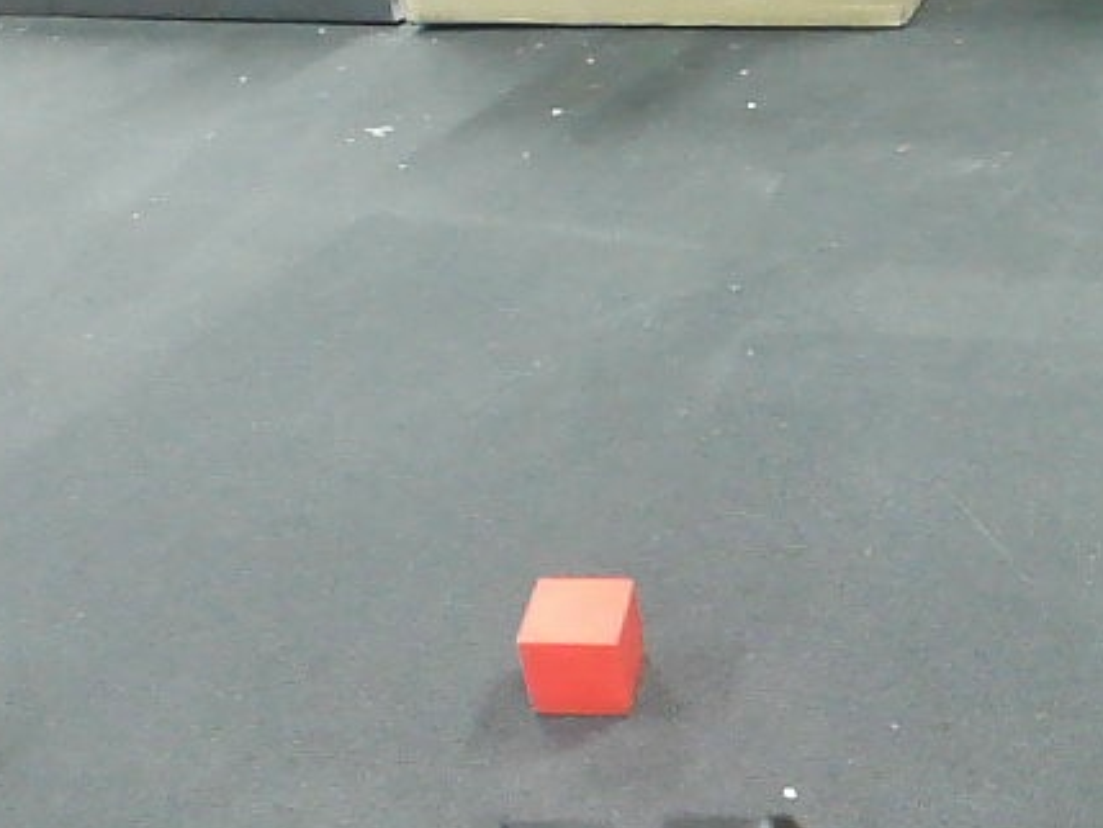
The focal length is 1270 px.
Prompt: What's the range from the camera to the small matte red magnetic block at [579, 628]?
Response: 0.429 metres

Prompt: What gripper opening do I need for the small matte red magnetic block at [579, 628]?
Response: 0.044 metres

